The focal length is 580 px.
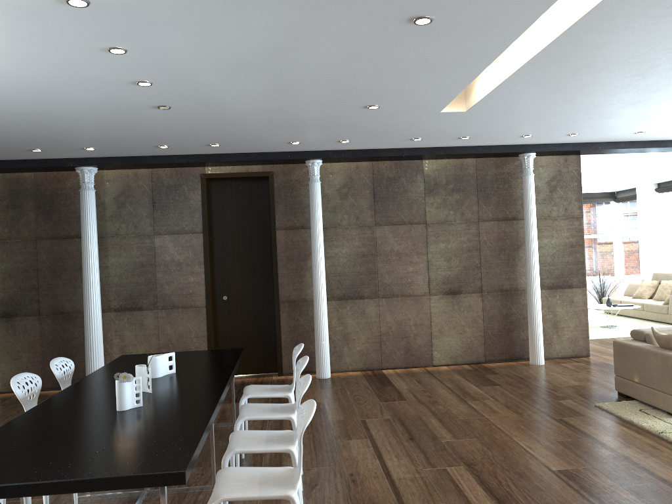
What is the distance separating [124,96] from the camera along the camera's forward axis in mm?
4753

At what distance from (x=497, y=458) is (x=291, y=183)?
4712 mm

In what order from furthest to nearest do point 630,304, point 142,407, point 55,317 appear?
point 630,304 → point 55,317 → point 142,407

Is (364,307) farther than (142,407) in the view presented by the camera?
Yes

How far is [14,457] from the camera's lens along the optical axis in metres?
2.76

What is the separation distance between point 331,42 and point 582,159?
23.0 ft

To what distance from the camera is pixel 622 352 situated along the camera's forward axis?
601 cm

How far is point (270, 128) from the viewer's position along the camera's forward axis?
20.2ft

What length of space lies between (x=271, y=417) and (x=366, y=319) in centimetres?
384

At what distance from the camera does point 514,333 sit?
8.23 metres

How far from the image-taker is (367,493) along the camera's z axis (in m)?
3.93

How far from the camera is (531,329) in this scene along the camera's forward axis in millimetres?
7970

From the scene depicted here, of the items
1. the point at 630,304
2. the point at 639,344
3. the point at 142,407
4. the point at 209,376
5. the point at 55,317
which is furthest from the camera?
the point at 630,304

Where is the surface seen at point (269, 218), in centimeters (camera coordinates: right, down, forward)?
(-94, -47, 820)

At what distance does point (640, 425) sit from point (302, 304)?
434cm

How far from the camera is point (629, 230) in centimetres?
1534

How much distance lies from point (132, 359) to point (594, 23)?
15.3 ft

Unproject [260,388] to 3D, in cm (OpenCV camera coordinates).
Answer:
(-69, 124, 528)

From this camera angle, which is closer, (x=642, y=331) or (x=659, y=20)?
(x=659, y=20)

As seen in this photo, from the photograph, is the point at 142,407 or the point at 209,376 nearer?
the point at 142,407

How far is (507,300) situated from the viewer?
8231 mm

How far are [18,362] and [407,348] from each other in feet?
17.1

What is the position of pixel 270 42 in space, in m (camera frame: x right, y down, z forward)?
(-0.42, -1.34, 3.73)
